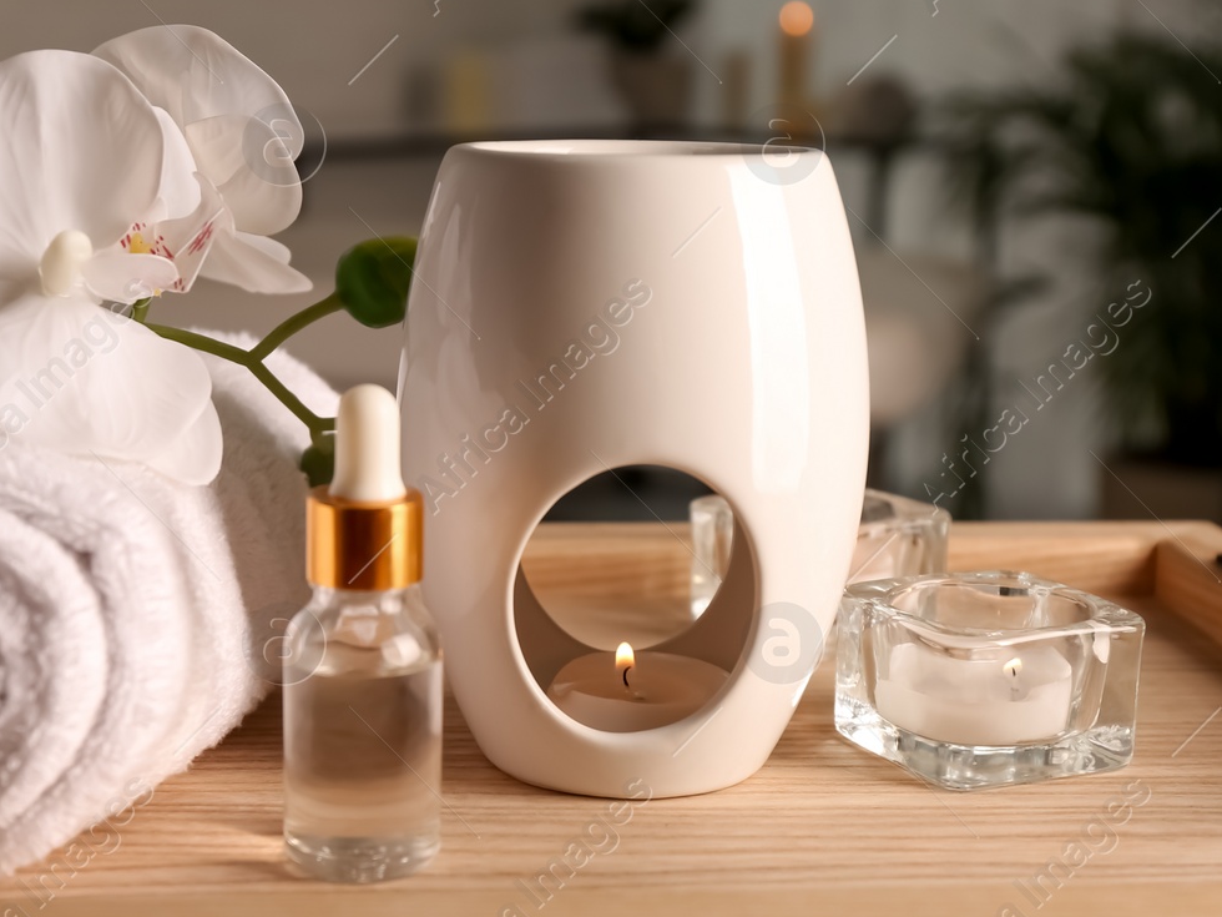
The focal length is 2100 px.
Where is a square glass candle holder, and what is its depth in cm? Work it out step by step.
Position in the image: (985, 676)
Endpoints: (838, 664), (1132, 691)
Apparent size = √((1132 - 838)² + (691 - 664)²) = 295 px
True size ≈ 6.2 cm
Distance = focal length × true size / apparent size = 2100 × 6.2 / 295 = 44.1 cm
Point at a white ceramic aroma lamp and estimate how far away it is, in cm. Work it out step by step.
Position in the image: (622, 381)
Endpoints: (634, 141), (634, 794)
Apparent size = 794 - 141 = 653 px
True size ≈ 12.6 cm
Distance = focal length × true size / apparent size = 2100 × 12.6 / 653 = 40.5 cm
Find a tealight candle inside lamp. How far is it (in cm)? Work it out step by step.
Position in the image: (634, 688)
Endpoints: (549, 694), (726, 681)
Apparent size = √((726 - 549)² + (694 - 681)²) = 177 px
True size ≈ 3.8 cm
Distance = focal length × true size / apparent size = 2100 × 3.8 / 177 = 45.1 cm
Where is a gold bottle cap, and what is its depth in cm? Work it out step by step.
Position in the image: (364, 502)
Endpoints: (360, 588), (370, 387)
Apparent size = √((370 - 360)² + (588 - 387)²) = 201 px
True size ≈ 3.5 cm
Distance = focal length × true size / apparent size = 2100 × 3.5 / 201 = 36.6 cm
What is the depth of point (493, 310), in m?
0.401
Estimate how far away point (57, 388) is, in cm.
39.0
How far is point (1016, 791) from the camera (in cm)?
42.7
